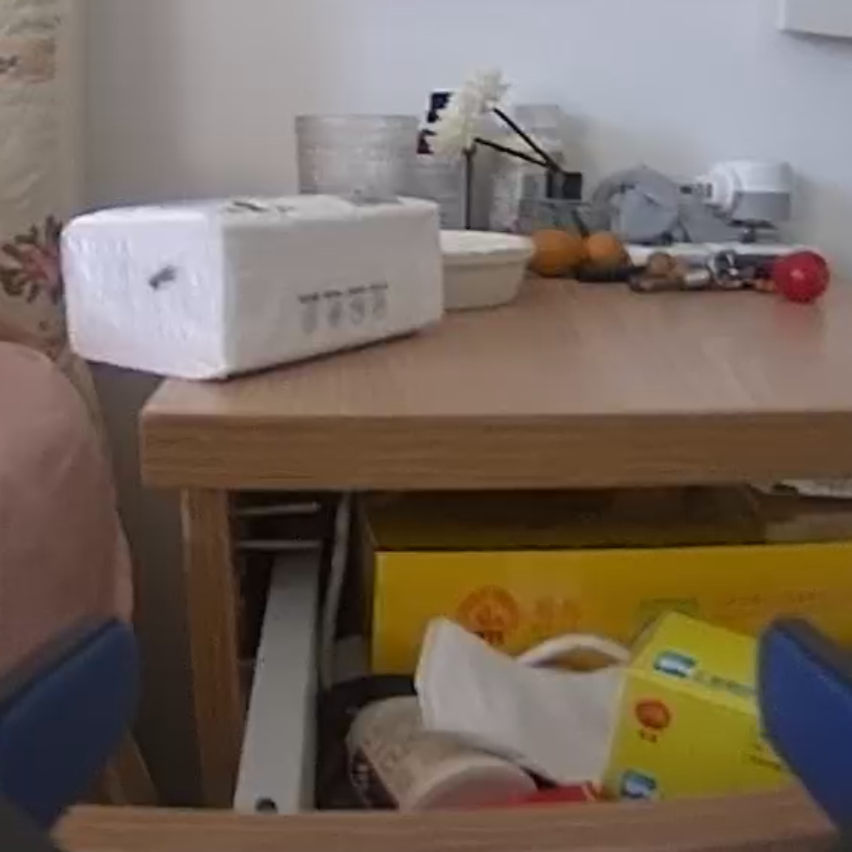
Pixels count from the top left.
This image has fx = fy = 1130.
Query: For someone standing behind the camera and looking the same way, is the white tissue pack to their right or left?
Result: left
Query: If I pad the canvas so the white tissue pack ends up centred, which side needs no padding, left or right?
Result: right
